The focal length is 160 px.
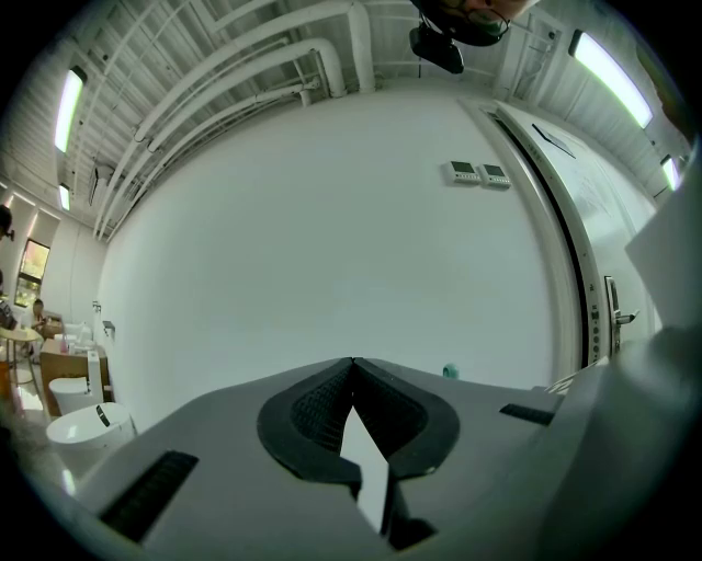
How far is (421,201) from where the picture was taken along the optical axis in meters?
0.39

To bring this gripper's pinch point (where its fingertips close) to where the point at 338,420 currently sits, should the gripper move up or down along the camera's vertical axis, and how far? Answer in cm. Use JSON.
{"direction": "down", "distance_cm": 3.4}

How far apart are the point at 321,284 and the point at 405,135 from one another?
60.4 cm

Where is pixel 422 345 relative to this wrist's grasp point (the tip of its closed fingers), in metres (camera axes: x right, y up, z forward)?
(0.136, -0.079, 0.193)

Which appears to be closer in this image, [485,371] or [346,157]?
[485,371]

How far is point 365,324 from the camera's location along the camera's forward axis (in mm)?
333

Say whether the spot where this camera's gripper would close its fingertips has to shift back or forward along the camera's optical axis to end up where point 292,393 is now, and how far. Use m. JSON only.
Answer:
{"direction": "back", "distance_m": 0.050}

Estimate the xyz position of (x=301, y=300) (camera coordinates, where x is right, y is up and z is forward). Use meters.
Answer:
(-0.114, -0.049, 0.371)

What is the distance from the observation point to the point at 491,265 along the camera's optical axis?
1.038 feet

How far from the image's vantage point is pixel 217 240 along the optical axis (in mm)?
488

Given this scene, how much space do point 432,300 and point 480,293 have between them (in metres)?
0.12

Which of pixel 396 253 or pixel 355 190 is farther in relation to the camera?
pixel 355 190

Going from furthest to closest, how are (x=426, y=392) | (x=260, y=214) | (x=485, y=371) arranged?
(x=260, y=214)
(x=485, y=371)
(x=426, y=392)

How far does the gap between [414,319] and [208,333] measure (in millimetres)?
570

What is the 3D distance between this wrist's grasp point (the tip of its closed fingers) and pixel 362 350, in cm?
23.0

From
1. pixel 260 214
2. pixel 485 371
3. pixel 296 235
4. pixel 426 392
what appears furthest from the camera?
pixel 260 214

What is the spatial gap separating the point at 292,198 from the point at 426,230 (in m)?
0.39

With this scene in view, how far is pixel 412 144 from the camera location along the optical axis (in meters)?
0.45

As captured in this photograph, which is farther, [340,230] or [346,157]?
[346,157]

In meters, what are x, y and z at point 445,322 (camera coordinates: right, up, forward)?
(0.195, -0.089, 0.306)

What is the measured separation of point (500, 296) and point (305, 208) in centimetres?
54.4

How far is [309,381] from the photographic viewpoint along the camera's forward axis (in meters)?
0.07

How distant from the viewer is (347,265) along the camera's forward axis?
0.37 meters

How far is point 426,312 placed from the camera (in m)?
0.32

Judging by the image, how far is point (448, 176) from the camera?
1.295 ft

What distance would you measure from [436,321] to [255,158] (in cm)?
92.6

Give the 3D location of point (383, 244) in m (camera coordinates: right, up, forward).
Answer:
(0.076, 0.080, 0.372)
